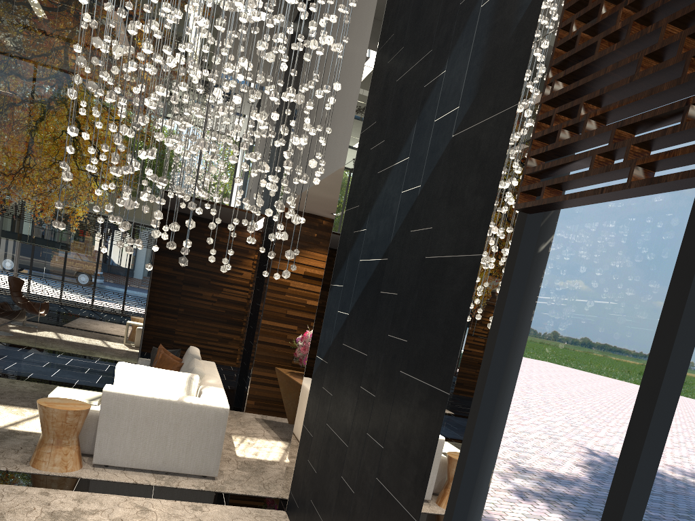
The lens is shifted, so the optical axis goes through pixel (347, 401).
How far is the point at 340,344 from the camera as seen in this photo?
398cm

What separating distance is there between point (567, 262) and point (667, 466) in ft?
2.36

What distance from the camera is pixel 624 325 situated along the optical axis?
1.48 m

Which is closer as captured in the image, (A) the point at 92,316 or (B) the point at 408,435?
(B) the point at 408,435

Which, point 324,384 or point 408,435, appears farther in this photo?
point 324,384

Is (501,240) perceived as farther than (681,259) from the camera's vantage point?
Yes

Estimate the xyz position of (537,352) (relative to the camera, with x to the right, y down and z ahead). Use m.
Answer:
(0.59, -0.15, 1.82)

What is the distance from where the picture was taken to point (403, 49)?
3.61 metres

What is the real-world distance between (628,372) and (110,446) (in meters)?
4.32

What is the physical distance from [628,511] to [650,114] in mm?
917

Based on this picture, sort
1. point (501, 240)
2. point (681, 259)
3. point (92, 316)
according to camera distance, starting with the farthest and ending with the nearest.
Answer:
point (92, 316)
point (501, 240)
point (681, 259)

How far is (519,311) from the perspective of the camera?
1.95 meters

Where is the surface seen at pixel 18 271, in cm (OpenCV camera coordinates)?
(-461, -181, 820)

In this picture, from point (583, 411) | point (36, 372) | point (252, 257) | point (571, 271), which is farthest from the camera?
point (252, 257)

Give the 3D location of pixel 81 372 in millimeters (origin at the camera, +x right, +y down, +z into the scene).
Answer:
(-3853, -410, 8485)

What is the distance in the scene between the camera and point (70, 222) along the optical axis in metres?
7.42

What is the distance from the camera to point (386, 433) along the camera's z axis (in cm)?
293

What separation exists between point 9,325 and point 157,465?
4890 mm

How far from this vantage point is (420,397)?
2.61 meters

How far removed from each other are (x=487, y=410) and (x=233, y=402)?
274 inches

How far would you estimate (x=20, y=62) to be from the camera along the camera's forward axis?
693 centimetres

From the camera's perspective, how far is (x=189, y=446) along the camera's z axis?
5008 mm

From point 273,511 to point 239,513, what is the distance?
30 centimetres
